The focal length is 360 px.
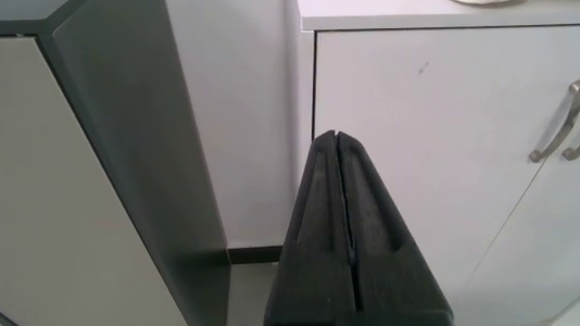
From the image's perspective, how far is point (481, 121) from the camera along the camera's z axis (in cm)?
28.2

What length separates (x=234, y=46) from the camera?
40.4cm

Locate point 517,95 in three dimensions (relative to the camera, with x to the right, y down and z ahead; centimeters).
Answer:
(17.7, -5.3, 26.7)

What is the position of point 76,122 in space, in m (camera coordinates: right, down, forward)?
(-0.125, -0.024, 0.213)

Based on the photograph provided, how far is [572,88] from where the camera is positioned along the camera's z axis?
261 millimetres

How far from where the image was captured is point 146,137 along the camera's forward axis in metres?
0.30

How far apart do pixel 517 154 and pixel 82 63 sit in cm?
34.6

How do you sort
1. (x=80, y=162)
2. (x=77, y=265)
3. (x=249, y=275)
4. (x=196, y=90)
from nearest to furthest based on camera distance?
(x=80, y=162) < (x=77, y=265) < (x=196, y=90) < (x=249, y=275)

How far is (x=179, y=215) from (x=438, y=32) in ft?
1.00

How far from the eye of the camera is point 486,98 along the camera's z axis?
0.878 ft

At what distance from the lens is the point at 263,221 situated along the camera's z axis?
0.63 m

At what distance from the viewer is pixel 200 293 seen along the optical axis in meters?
0.46

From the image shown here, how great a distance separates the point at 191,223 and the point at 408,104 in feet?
0.97

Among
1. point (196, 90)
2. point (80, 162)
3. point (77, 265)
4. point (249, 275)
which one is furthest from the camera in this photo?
point (249, 275)

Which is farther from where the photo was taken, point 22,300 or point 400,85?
point 22,300

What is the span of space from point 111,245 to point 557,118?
0.39 m

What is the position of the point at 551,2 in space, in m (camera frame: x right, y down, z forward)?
(0.185, -0.113, 0.239)

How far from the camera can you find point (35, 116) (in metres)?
0.21

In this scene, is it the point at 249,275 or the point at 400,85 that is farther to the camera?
the point at 249,275

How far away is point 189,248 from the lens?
0.42 m

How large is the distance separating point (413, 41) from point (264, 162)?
0.32 meters

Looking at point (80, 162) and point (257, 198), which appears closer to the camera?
point (80, 162)

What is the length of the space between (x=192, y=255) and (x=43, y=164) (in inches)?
9.10
